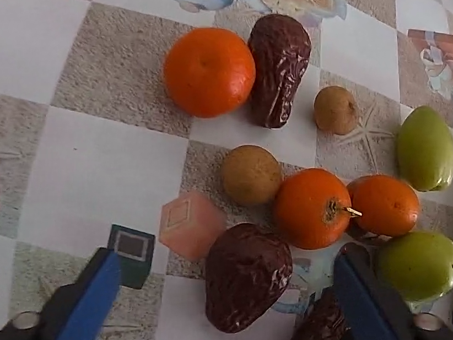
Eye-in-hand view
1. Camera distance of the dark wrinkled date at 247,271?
about 12.2 centimeters
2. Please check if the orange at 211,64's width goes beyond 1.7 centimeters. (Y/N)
Y
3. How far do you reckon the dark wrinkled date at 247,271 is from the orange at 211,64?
about 8.2 centimeters
